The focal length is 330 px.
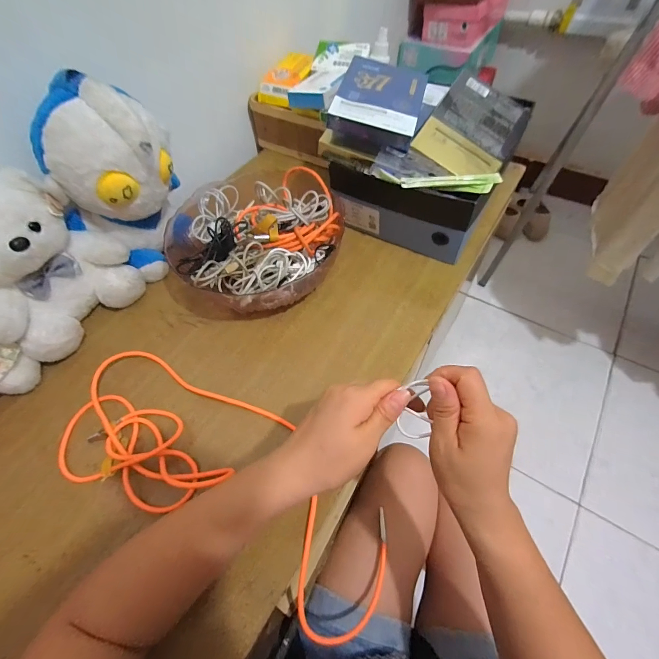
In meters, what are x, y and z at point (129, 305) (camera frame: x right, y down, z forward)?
(-0.304, -0.037, 0.502)

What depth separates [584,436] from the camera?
902mm

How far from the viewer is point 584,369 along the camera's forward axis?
99.7cm

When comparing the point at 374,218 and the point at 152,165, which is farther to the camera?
the point at 374,218

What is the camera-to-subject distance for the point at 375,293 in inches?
19.86

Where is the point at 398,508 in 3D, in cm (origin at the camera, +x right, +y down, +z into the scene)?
(9.5, 24.7, 45.6)

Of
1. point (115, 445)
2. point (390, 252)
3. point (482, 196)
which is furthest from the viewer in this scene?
point (390, 252)

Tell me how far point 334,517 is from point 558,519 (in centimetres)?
73.7

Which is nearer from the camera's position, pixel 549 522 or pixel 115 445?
pixel 115 445

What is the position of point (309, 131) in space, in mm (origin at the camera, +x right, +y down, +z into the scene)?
(-37, -377, 625)

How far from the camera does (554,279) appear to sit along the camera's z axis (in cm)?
114.0

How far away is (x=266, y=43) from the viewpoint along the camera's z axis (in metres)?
0.646

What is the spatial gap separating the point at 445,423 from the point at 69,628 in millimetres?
313

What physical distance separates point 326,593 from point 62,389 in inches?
17.18

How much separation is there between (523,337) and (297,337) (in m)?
0.918

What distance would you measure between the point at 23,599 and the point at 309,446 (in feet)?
1.128

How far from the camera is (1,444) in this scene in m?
0.413

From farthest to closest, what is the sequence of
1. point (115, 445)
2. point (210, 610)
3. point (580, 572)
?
point (580, 572) → point (115, 445) → point (210, 610)

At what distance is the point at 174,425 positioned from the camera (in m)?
0.399

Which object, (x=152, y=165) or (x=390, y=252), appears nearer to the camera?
(x=152, y=165)

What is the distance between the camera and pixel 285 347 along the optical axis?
1.514 feet

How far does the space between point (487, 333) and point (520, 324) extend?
0.105 metres

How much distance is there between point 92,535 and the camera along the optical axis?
354 millimetres
